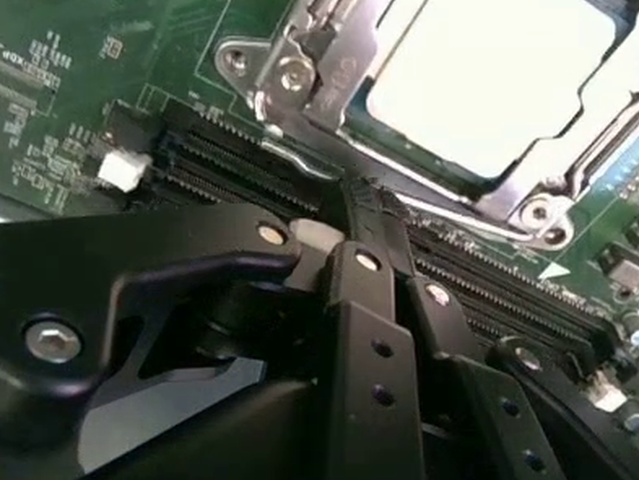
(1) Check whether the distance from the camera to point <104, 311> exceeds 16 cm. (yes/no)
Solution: No
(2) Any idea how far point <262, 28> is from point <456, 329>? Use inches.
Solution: I get 3.0 in.
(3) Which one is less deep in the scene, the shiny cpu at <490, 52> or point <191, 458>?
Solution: Point <191, 458> is closer to the camera.
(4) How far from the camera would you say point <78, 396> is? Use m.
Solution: Looks like 0.067 m.
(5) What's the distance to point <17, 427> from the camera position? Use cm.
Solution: Somewhere near 6.6 cm.
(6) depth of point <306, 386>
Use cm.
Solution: Point <306, 386> sits about 8.7 cm away.
